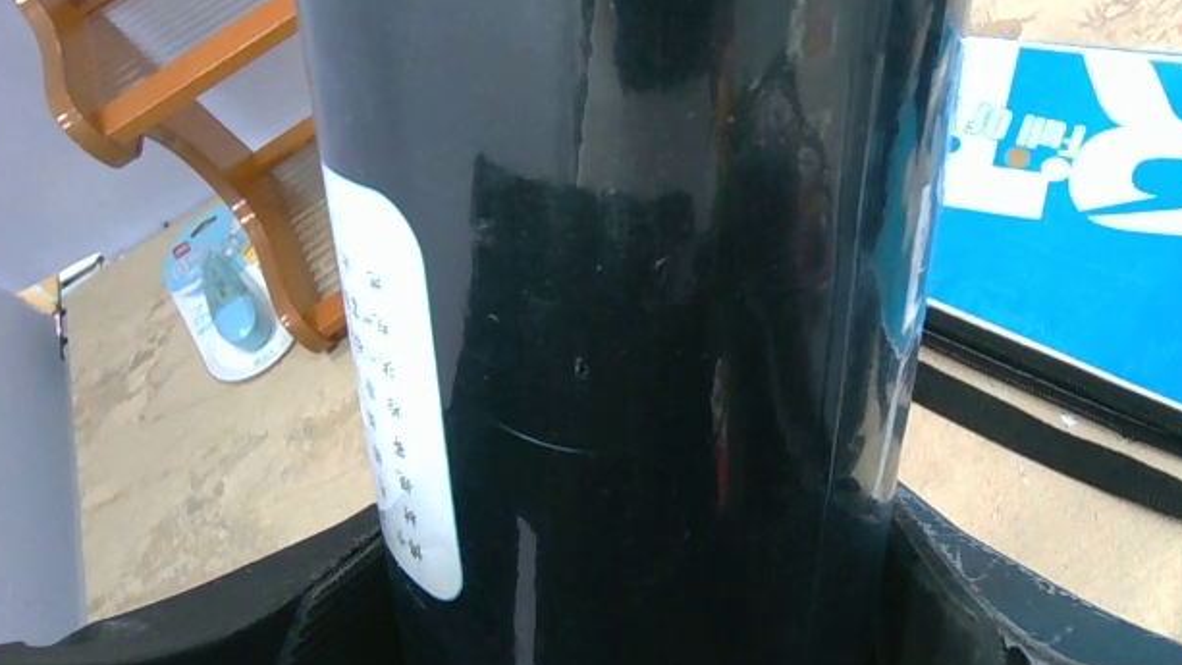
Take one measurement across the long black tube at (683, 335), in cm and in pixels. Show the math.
True size: about 5.7 cm
Edge pixels: (351, 335), (918, 335)
Size in pixels = 918 - 351 = 567 px
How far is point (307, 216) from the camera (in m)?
0.552
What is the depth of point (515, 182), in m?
0.065
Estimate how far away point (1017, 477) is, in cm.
35.2
